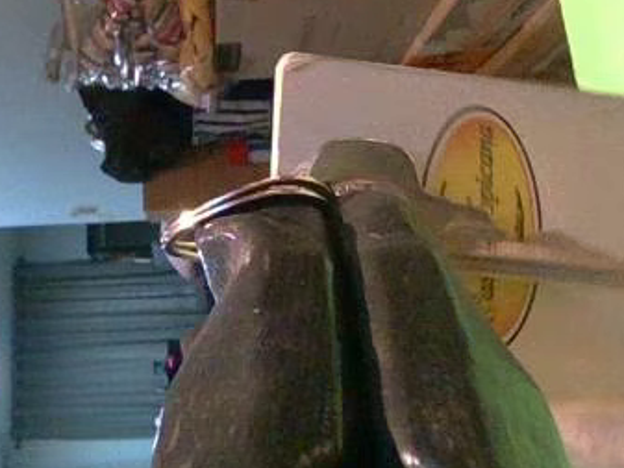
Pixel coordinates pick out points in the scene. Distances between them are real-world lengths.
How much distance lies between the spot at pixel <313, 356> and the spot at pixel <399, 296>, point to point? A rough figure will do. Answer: 0.01 meters
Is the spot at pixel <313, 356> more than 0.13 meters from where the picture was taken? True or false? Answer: False
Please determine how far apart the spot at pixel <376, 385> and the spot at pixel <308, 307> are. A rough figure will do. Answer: 0.01 meters
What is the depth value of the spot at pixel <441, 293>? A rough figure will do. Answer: 0.07 meters
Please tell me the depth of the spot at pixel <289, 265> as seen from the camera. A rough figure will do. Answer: 0.07 meters
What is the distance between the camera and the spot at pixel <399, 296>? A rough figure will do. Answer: 0.07 meters
